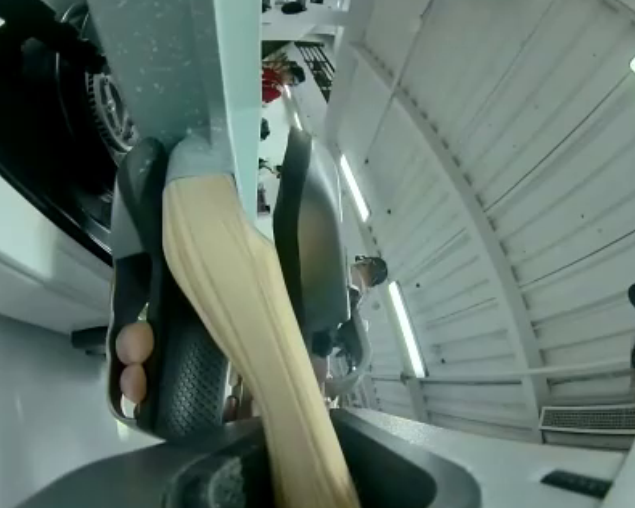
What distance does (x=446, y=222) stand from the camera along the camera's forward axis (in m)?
2.394

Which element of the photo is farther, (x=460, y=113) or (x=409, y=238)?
(x=409, y=238)

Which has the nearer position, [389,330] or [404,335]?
[404,335]

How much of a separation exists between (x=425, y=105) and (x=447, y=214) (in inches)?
47.23

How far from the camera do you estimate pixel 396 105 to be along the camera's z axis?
256.9 centimetres

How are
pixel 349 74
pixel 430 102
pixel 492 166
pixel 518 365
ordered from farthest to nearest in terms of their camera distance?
pixel 349 74 → pixel 430 102 → pixel 492 166 → pixel 518 365

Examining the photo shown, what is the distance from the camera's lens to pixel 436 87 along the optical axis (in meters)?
2.137

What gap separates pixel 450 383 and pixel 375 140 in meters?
3.358

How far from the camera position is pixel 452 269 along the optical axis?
7.777ft

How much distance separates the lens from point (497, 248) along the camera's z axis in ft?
5.774

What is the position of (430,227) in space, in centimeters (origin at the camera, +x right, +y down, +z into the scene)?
(126.6, -32.3, 264.8)

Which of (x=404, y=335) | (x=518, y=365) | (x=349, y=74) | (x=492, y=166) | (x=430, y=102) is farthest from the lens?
(x=349, y=74)

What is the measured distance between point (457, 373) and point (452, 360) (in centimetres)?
15.7

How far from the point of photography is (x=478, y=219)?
186.7 centimetres

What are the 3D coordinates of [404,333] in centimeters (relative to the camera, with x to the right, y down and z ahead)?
(105.8, 93.7, 273.6)

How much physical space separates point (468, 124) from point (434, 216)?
3.258ft

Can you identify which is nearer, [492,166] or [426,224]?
[492,166]

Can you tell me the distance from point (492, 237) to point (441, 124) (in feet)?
4.063

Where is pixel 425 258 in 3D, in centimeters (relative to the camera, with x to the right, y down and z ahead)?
(128.1, 2.4, 278.7)

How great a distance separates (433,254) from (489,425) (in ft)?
6.380

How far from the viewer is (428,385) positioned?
2.838 metres

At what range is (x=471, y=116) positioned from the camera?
6.073 feet

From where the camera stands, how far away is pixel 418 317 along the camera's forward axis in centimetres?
300.6
